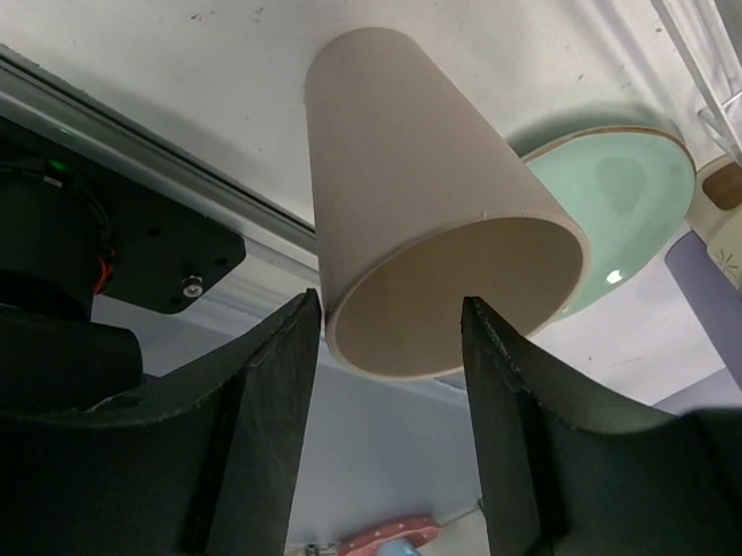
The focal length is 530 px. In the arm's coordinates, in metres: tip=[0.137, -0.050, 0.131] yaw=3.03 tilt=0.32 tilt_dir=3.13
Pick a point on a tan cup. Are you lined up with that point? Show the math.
Tan cup: at (412, 185)
Spot straight below the gripper: (315, 93)
Error right in the image: about 0.013 m
Error up in the image: about 0.026 m (as if seen from straight overhead; perspective puts the point's pixel below the landing spot)
Image right, in the arm's axes = (cos(yaw), sin(yaw)) = (cos(3.03), sin(3.03)) = (-0.994, 0.111)
Image up, in the arm's axes = (-sin(yaw), cos(yaw)) = (-0.111, -0.994)
Move = error right * image right + error up * image up = 0.013 * (-0.994, 0.111) + 0.026 * (-0.111, -0.994) = (-0.016, -0.024) m
Goal = tip + move = (0.137, -0.050) + (-0.016, -0.024) = (0.121, -0.074) m
Length of the move = sqrt((-0.016)^2 + (-0.024)^2) = 0.029 m
Lined up (within 0.02 m)? 0.029 >= 0.02, so no
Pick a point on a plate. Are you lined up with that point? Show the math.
Plate: at (626, 205)
Spot straight below the gripper: (315, 93)
Error right in the image: about 0.198 m
Error up in the image: about -0.127 m
Image right, in the arm's axes = (cos(yaw), sin(yaw)) = (cos(3.03), sin(3.03)) = (-0.994, 0.111)
Image up, in the arm's axes = (-sin(yaw), cos(yaw)) = (-0.111, -0.994)
Move = error right * image right + error up * image up = 0.198 * (-0.994, 0.111) + (-0.127) * (-0.111, -0.994) = (-0.183, 0.148) m
Goal = tip + move = (0.137, -0.050) + (-0.183, 0.148) = (-0.046, 0.098) m
Length of the move = sqrt((-0.183)^2 + 0.148^2) = 0.235 m
Lined up (within 0.02 m)? 0.235 >= 0.02, so no
